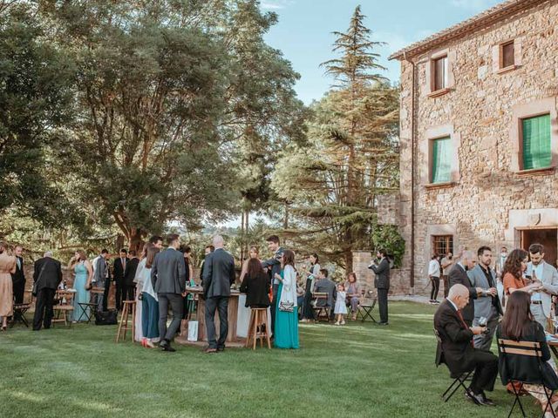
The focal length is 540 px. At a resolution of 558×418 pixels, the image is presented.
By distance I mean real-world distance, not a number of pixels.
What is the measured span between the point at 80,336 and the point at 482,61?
15550 mm

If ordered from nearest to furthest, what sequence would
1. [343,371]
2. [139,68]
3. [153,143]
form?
[343,371], [139,68], [153,143]

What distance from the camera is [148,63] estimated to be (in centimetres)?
1655

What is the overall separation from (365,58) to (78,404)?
26700mm

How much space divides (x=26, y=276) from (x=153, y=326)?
8289 mm

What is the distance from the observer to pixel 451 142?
19438mm

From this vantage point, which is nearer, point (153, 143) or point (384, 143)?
point (153, 143)

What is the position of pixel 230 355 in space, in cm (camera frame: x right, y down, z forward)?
(-74, 225, 828)

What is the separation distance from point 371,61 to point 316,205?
28.4 feet

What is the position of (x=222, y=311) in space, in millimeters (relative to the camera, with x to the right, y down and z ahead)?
(-913, 1663, 8766)

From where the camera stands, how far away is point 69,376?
21.5 feet

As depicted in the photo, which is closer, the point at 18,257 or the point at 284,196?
the point at 18,257

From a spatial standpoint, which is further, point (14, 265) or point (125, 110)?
point (125, 110)

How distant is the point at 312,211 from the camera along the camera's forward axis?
2672cm

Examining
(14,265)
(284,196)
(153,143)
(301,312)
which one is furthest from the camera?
(284,196)

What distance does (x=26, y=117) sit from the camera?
47.1 feet

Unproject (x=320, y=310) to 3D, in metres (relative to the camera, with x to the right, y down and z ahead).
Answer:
(1.06, 2.59, 13.80)

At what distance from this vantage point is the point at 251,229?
29.9 metres

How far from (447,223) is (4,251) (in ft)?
46.7

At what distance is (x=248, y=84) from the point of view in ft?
68.1

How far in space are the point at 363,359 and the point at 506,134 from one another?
12.3 metres

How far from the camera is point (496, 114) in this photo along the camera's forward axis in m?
18.0

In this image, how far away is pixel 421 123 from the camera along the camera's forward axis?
20641 mm
